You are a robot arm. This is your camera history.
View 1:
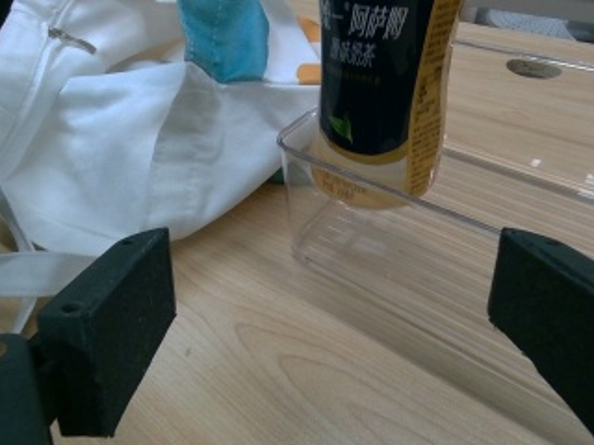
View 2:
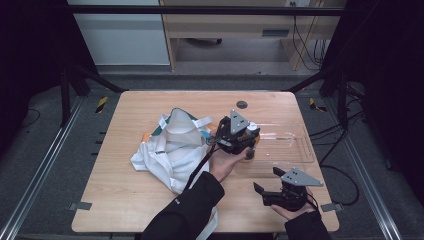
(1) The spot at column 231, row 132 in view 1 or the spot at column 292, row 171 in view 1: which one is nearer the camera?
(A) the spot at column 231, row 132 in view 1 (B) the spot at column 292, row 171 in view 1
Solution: (B)
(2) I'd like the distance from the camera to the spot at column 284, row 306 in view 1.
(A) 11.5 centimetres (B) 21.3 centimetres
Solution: (B)
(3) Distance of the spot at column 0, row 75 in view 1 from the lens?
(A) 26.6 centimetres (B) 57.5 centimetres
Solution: (A)
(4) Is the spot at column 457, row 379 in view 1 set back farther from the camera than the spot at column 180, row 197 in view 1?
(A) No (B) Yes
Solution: (A)
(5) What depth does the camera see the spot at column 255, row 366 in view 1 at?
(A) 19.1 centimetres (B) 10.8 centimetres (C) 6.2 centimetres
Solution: (A)
